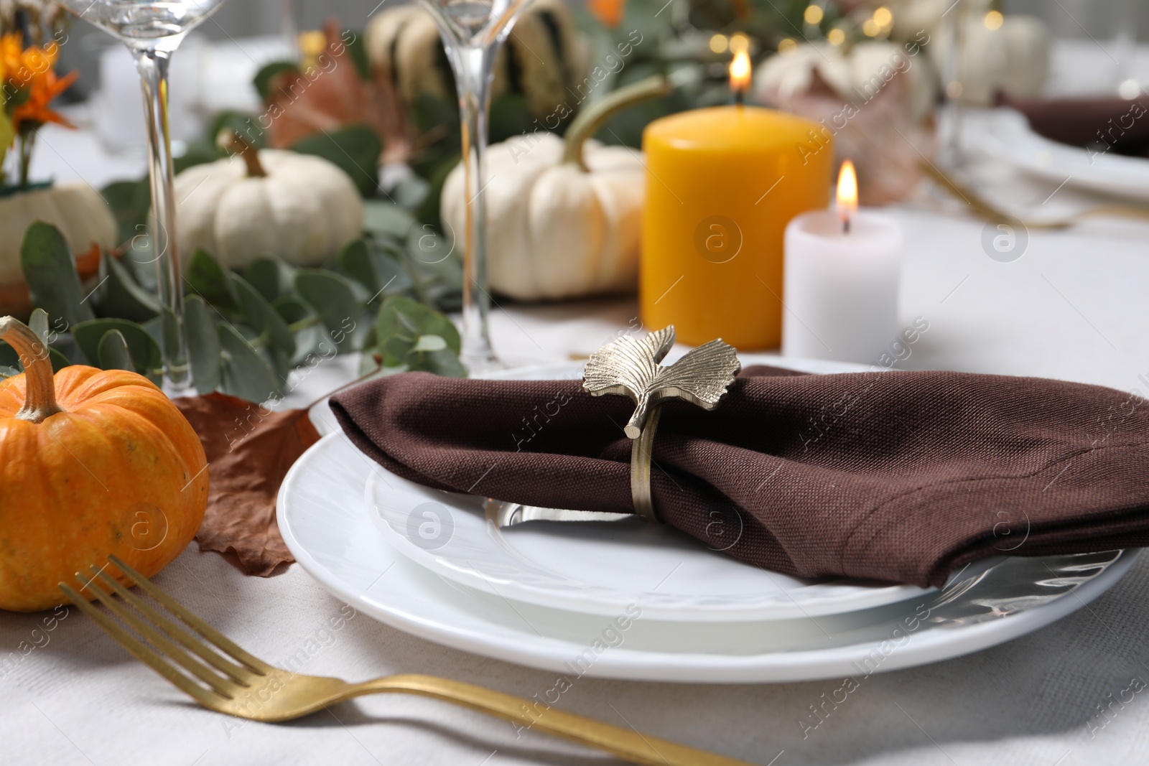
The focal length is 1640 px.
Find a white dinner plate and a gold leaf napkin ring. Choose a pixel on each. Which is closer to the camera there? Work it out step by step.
White dinner plate: pixel (646, 640), depth ≈ 45.7 cm
Gold leaf napkin ring: pixel (654, 390), depth ≈ 50.9 cm
Depths: 45.7 < 50.9
Closer to the camera: white dinner plate
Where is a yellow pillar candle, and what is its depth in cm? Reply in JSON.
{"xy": [727, 220], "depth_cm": 67.7}
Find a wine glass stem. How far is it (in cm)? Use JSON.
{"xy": [164, 216], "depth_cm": 59.2}
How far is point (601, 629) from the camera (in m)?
0.457
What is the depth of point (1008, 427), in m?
0.499
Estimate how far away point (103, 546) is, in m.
0.493
